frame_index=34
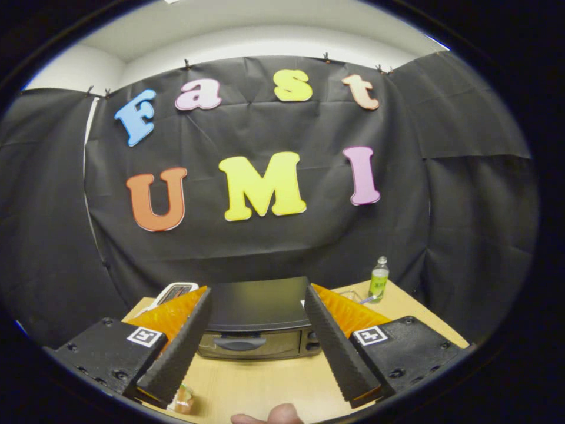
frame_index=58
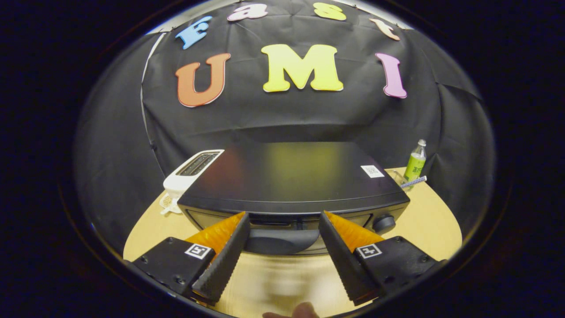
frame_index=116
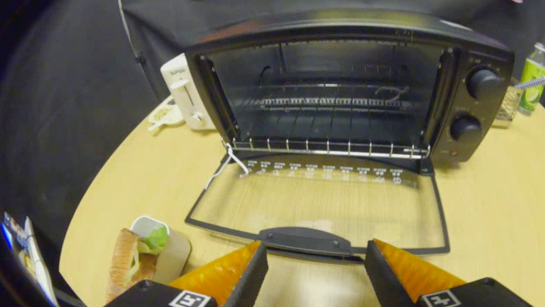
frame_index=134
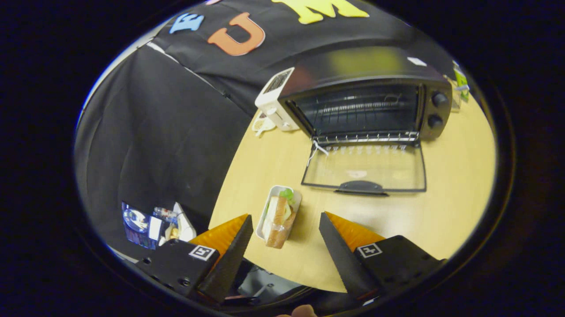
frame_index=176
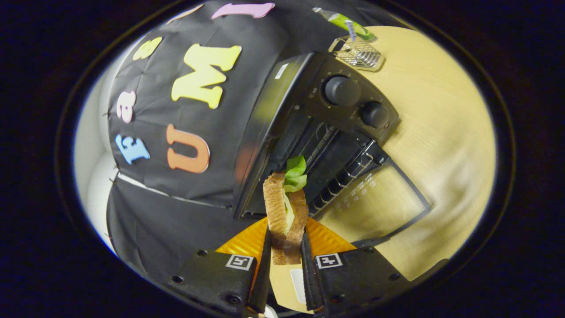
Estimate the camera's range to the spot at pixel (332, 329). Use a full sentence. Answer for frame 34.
The depth of the spot at pixel (332, 329) is 0.081 meters.
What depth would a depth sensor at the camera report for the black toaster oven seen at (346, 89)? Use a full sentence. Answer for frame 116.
The distance between the lens and the black toaster oven seen at (346, 89) is 0.308 meters.
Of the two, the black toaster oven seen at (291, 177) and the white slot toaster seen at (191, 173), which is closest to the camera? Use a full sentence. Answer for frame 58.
Depth-wise, of the black toaster oven seen at (291, 177) and the white slot toaster seen at (191, 173), the nearer is the black toaster oven.
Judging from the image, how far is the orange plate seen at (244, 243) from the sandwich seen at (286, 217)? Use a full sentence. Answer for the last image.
A straight line from the orange plate seen at (244, 243) to the sandwich seen at (286, 217) would be 0.044 meters long.
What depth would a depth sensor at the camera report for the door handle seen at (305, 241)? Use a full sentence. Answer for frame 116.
The camera depth at the door handle seen at (305, 241) is 0.173 meters.
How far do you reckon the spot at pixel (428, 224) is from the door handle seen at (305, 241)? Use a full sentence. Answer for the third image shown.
The vector from the spot at pixel (428, 224) to the door handle seen at (305, 241) has a length of 0.143 meters.
